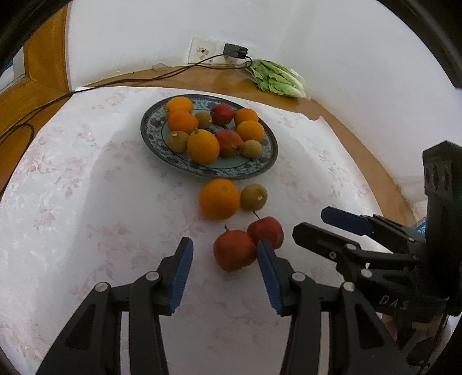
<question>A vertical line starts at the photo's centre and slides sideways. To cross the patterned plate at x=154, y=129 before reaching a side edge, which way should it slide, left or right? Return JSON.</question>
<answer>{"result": "left"}</answer>
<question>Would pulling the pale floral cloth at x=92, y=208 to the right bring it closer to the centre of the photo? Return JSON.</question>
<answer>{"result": "yes"}</answer>
